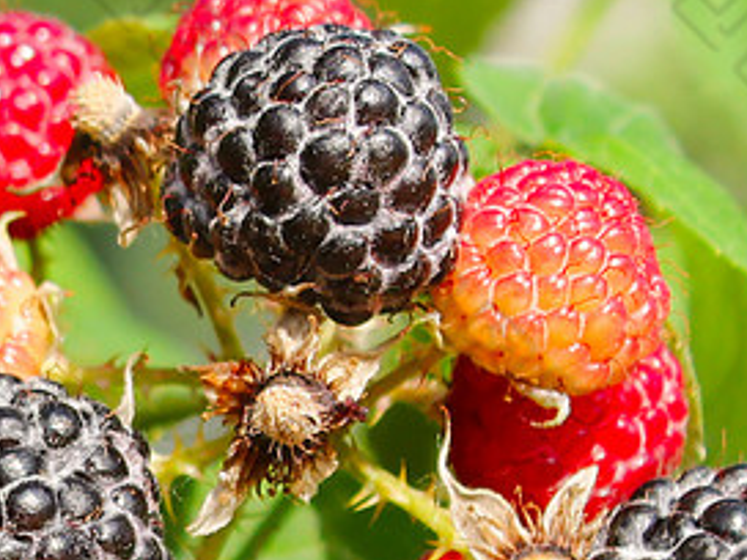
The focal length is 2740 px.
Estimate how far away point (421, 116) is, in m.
0.149
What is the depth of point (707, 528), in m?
0.148
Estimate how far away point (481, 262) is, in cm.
15.3
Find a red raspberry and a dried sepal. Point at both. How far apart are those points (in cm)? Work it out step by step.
Red raspberry: at (556, 278), depth ≈ 15.1 cm
Dried sepal: at (281, 415), depth ≈ 14.5 cm
Gap across the image ≈ 1.6 cm
Depth gap = 15.1 - 14.5 = 0.6 cm
Distance = √(gap across the image² + depth gap²) = √(1.6² + 0.6²) = 1.7 cm
